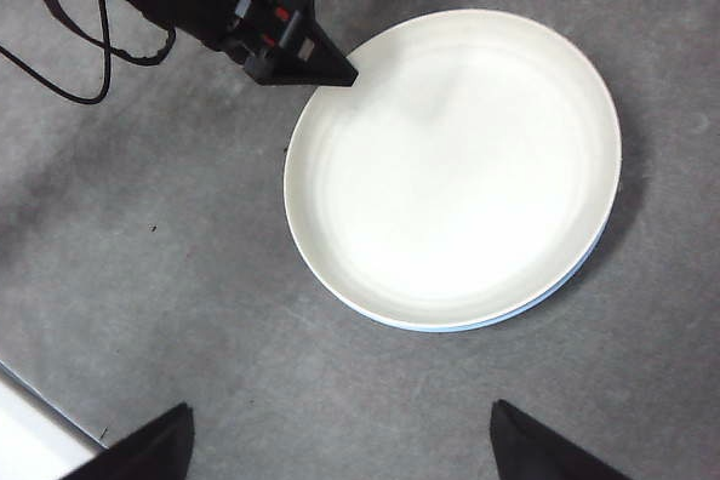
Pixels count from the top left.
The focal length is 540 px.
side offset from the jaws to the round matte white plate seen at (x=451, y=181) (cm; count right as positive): +7
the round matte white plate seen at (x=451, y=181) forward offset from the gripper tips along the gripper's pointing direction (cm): 26
